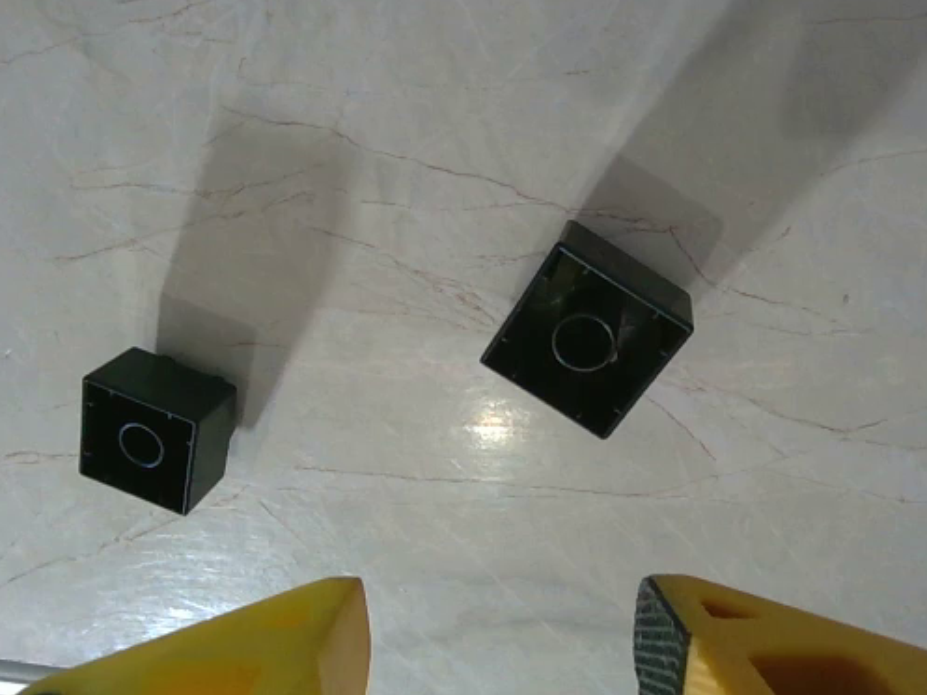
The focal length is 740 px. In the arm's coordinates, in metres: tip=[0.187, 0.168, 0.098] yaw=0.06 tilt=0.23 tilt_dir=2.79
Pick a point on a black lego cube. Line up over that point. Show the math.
Black lego cube: pixel (588, 336)
Where the gripper would land: (565, 395)
Gap right in the image ≈ 0.004 m
Gap up in the image ≈ 0.014 m
Image right, in the arm's axes = (cos(yaw), sin(yaw)) = (cos(0.06), sin(0.06)) = (0.998, 0.060)
Image up, in the arm's axes = (-sin(yaw), cos(yaw)) = (-0.060, 0.998)
Move = gap right × image right + gap up × image up = 0.004 × (0.998, 0.060) + 0.014 × (-0.060, 0.998) = (0.003, 0.014) m
Target = tip + move = (0.187, 0.168) + (0.003, 0.014) = (0.190, 0.182) m
Distance to move = √(0.003² + 0.014²) = 0.014 m
Lined up already (within 0.02 m)? 0.014 < 0.02, so yes
